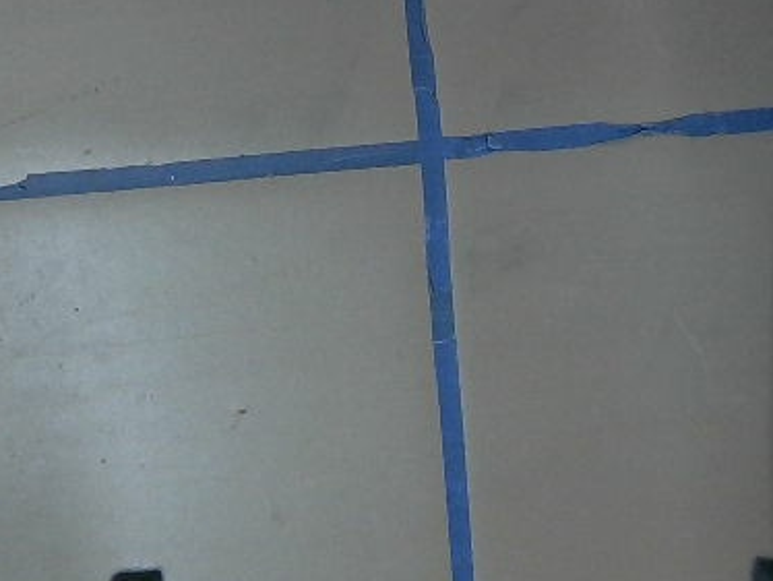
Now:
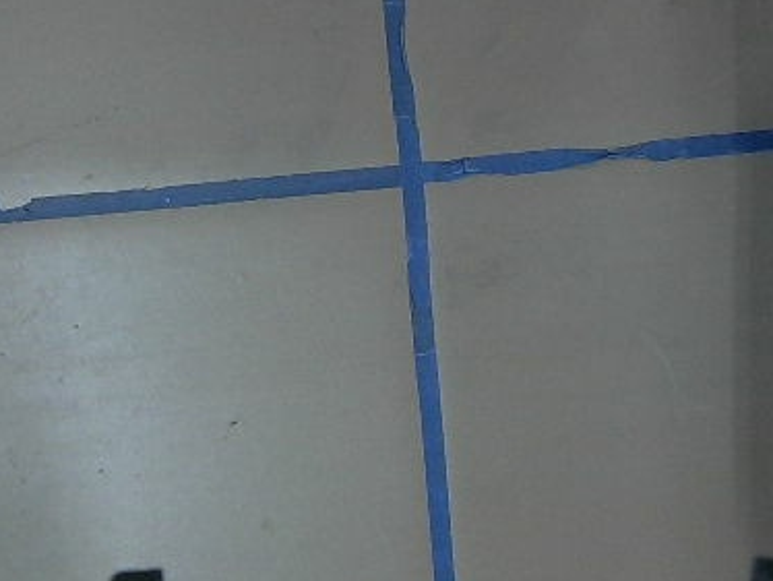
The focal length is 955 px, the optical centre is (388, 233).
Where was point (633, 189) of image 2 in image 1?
[668, 166]
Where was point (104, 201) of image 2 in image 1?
[104, 178]
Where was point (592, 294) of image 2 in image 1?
[622, 278]
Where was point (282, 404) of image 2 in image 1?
[293, 392]
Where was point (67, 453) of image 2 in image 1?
[67, 442]
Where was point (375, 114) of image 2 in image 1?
[392, 86]
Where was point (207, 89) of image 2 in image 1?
[213, 59]
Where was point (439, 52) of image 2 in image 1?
[461, 19]
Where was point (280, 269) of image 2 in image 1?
[290, 251]
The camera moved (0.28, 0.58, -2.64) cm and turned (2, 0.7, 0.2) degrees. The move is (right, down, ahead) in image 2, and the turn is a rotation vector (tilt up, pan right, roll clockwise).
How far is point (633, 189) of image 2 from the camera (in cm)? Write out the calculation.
In image 1: (668, 166)
Lens distortion: small
Corrected for the turn = (668, 166) rotated by (-2, -0.7, -0.2) degrees = (655, 199)
Parallax in x = 655 - 633 = 22 px
Pixels from centre = 655 - 388 = 267 px
Depth = (focal length * move right - pixels from centre * move ahead) / parallax = (955 * 0.28 - 267 * (-2.64)) / 22 = (267.4 - (-704.88)) / 22 = 972.28 / 22 = 44.2 cm
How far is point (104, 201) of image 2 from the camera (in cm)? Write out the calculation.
In image 1: (104, 178)
Lens distortion: small
Corrected for the turn = (104, 178) rotated by (-2, -0.7, -0.2) degrees = (92, 212)
Parallax in x = 92 - 104 = -12 px
Pixels from centre = 92 - 388 = -296 px
Depth = (focal length * move right - pixels from centre * move ahead) / parallax = (955 * 0.28 - (-296) * (-2.64)) / (-12) = (267.4 - 781.44) / (-12) = -514.04 / (-12) = 42.8 cm
